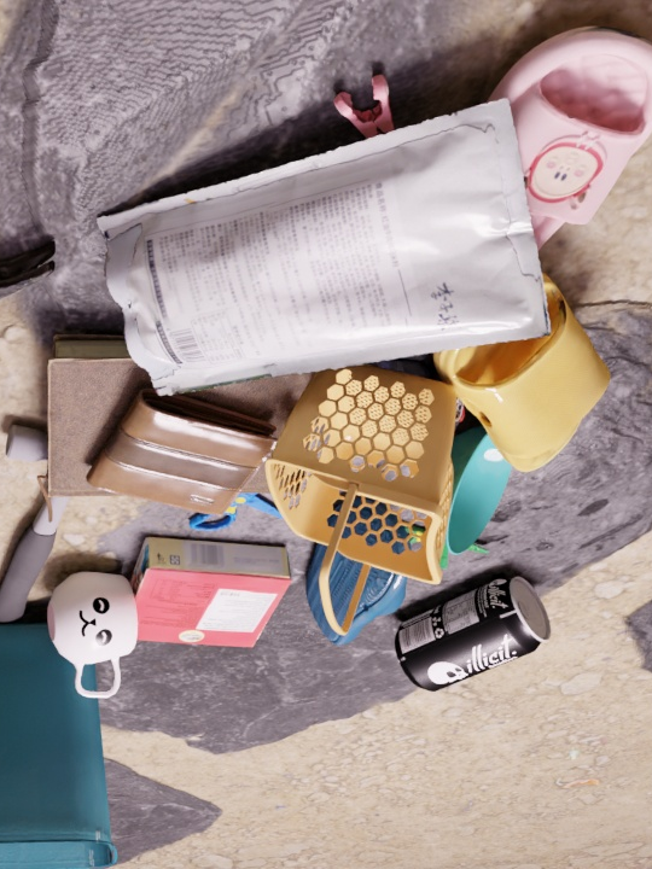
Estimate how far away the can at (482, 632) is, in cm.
115.7
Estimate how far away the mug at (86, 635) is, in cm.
107.4
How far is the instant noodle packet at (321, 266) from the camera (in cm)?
71.2
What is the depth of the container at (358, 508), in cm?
80.8
